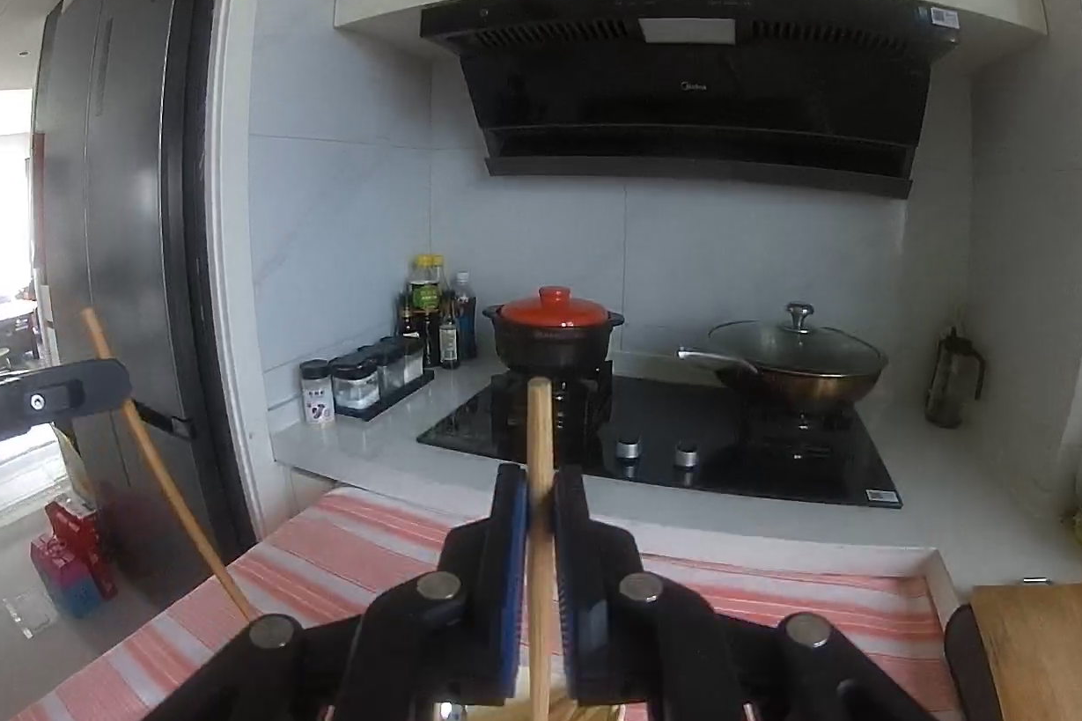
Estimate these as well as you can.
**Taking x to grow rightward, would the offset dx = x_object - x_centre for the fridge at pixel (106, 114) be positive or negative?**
Negative

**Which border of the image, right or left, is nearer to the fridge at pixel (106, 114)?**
Left

